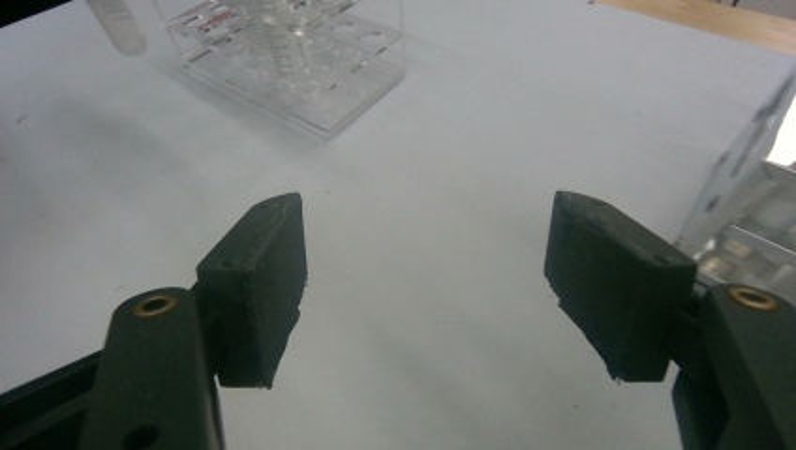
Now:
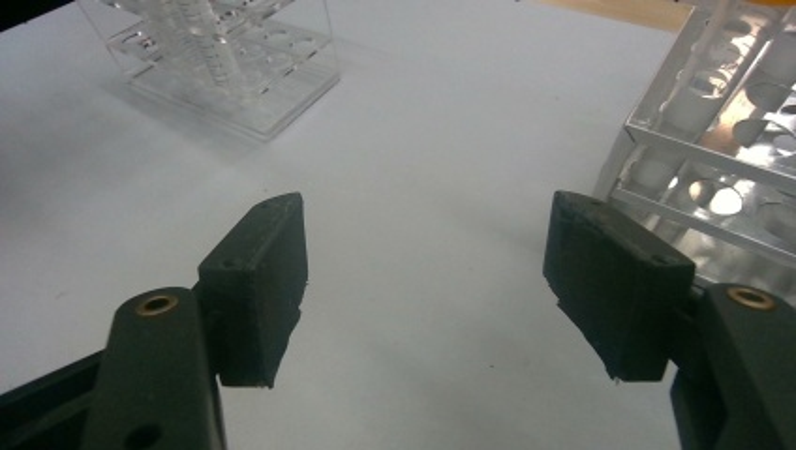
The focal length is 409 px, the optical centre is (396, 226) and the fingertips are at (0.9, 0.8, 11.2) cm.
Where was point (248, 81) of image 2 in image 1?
[314, 75]
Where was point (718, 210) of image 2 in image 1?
out of view
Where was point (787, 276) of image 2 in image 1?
out of view
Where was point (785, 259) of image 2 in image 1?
out of view
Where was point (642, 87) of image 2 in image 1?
[736, 108]
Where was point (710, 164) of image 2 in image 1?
out of view
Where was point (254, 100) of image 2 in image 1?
[320, 95]
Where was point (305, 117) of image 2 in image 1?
[368, 115]
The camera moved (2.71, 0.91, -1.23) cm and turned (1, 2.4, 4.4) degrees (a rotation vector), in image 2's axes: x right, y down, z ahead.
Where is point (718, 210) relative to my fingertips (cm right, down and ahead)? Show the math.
Match in image 1: out of view, so can't triangulate
Depth ≈ 14.8 cm
Right of the camera = (x − centre x) × depth ÷ focal length = (718 − 396) × 14.8 ÷ 409 = 11.7 cm
Down from the camera = (y − centre y) × depth ÷ focal length = (210 − 226) × 14.8 ÷ 409 = -0.6 cm
Offset = (right, down, depth) − fingertips = (11.7, -0.6, 14.8) − (0.9, 0.8, 11.2) = (10.8, -1.4, 3.6) cm
Between the fingers? no
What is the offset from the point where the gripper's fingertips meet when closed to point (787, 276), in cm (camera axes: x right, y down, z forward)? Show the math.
Match in image 1: out of view, so can't triangulate
Depth ≈ 15.1 cm
Right of the camera ≈ 14.6 cm
Down from the camera ≈ 1.9 cm
Offset = (right, down, depth) − fingertips = (14.6, 1.9, 15.1) − (0.9, 0.8, 11.2) = (13.7, 1.1, 3.9) cm
Between the fingers? no
